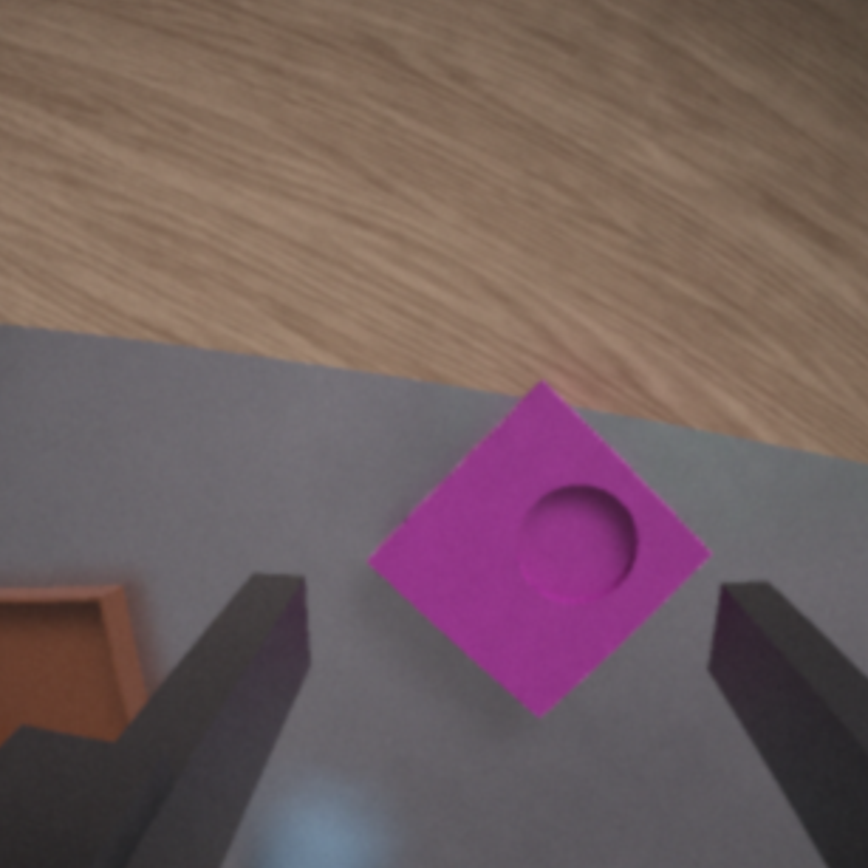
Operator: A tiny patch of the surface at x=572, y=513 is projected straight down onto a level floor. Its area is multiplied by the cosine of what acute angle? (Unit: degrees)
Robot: ~0°
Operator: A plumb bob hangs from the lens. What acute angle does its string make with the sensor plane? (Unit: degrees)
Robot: ~84°
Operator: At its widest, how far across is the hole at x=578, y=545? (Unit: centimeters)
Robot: ~4 cm
